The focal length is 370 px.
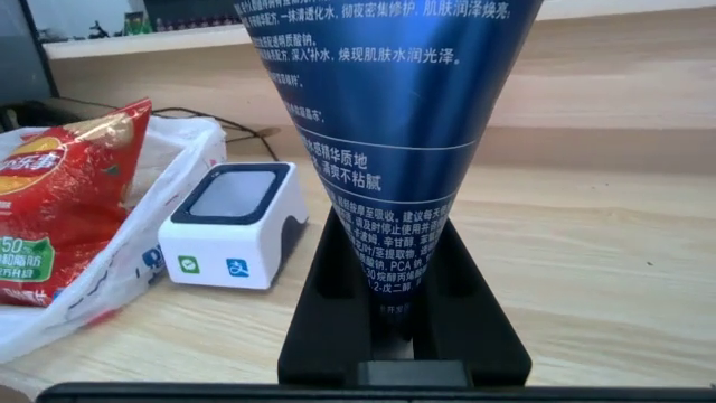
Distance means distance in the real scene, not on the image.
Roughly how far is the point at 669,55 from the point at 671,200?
0.198 m

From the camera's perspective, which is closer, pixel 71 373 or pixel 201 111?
pixel 71 373

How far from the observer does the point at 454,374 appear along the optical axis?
6.1 centimetres

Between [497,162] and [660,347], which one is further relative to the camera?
[497,162]

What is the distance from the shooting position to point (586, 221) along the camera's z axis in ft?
1.101

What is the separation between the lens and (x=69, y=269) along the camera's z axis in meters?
0.315

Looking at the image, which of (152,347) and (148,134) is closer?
(152,347)

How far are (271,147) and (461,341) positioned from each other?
546 millimetres

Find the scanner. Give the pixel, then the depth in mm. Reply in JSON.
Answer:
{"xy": [236, 224], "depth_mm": 295}

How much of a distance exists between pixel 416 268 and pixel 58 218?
359mm

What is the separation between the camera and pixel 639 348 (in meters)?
0.231

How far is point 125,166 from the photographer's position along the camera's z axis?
1.202 feet

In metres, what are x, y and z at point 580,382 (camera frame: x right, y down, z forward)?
(0.134, 0.104, 0.216)

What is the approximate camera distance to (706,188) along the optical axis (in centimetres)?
35.2

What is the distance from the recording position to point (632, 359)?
22.5cm

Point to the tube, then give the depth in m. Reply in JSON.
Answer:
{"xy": [380, 146], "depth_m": 0.060}

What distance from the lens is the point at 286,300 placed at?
11.77 inches

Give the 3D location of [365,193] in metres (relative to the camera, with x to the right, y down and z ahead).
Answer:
(0.002, -0.002, 0.067)

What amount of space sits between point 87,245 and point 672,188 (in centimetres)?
56.0
